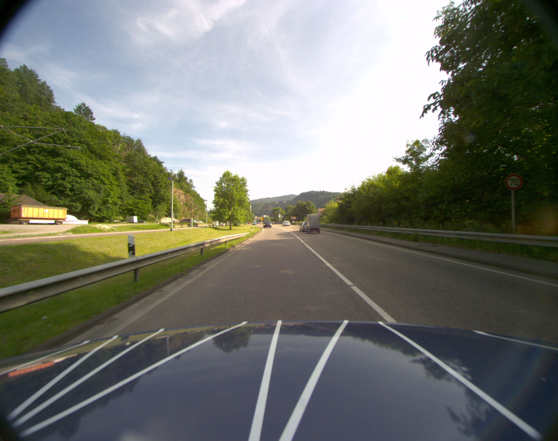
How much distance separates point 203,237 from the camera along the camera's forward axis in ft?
67.1

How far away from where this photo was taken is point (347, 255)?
886 cm

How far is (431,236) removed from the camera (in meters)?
10.2

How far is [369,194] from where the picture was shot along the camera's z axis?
65.4 ft

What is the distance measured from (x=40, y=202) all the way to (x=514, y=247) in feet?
235

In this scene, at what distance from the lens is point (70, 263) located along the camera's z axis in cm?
621

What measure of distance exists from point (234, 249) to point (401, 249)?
923 centimetres

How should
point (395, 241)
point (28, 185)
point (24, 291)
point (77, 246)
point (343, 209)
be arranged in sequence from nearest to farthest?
1. point (24, 291)
2. point (77, 246)
3. point (395, 241)
4. point (343, 209)
5. point (28, 185)

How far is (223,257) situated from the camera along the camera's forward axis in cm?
961

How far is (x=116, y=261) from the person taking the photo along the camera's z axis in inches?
299

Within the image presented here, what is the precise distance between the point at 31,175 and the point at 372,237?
3124 inches

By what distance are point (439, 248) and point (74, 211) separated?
255 ft

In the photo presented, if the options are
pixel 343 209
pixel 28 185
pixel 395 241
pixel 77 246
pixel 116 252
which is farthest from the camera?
pixel 28 185

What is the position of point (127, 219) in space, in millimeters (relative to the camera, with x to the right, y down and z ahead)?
(-49454, -899, 63548)

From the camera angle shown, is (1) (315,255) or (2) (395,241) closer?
(1) (315,255)

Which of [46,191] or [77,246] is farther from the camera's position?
[46,191]

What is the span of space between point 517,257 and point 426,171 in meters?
8.86

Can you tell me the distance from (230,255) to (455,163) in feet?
37.7

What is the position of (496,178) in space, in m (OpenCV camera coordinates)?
(10.36, -2.11, 9.37)

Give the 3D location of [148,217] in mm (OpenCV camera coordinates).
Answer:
(-50089, -1990, 74347)

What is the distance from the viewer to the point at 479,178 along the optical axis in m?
9.20

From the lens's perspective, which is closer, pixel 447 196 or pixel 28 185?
pixel 447 196

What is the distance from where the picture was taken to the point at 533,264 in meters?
5.74
